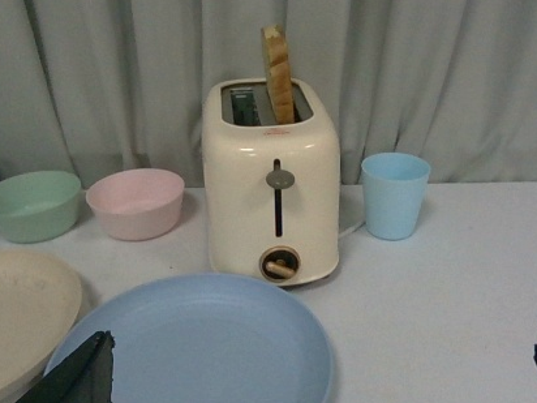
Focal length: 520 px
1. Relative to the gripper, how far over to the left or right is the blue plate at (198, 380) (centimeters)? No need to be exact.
left 6
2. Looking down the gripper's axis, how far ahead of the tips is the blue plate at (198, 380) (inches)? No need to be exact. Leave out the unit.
9
